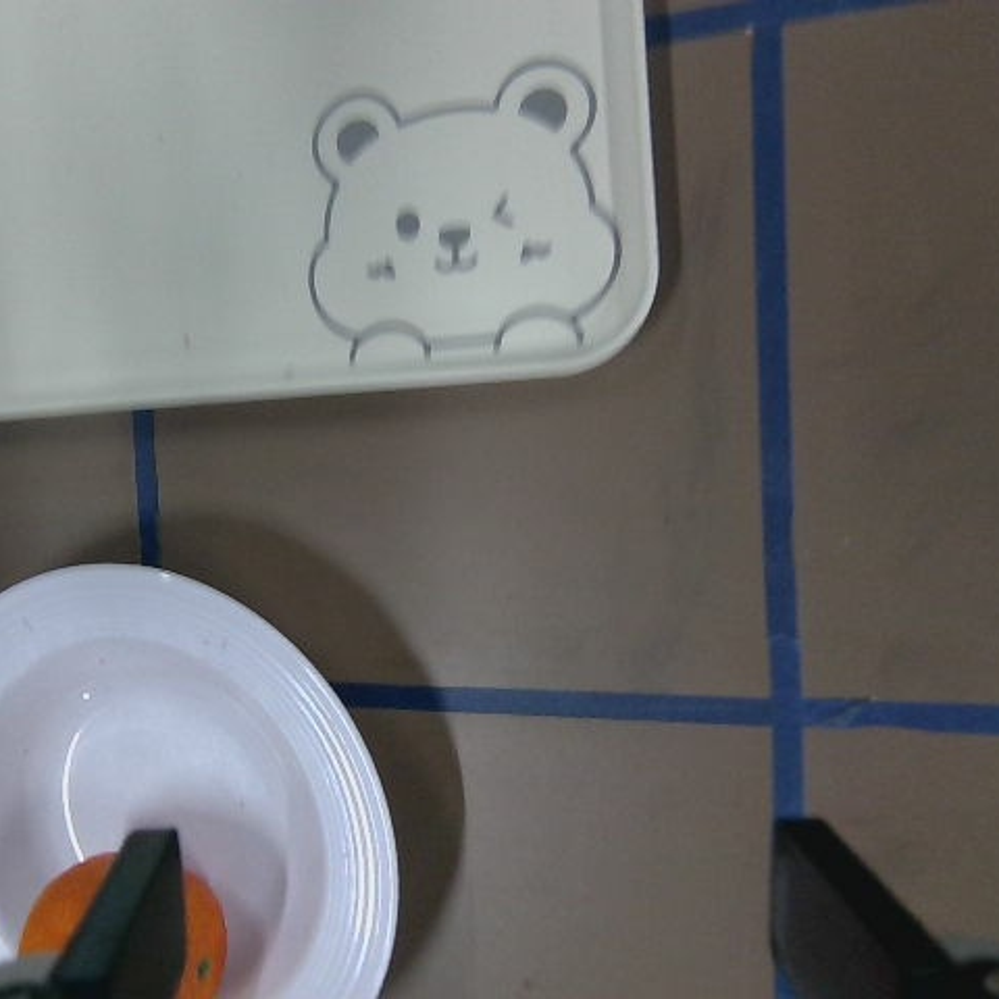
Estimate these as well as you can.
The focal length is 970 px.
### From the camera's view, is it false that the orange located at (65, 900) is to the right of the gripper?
Yes

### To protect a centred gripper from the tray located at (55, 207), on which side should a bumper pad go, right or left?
Left

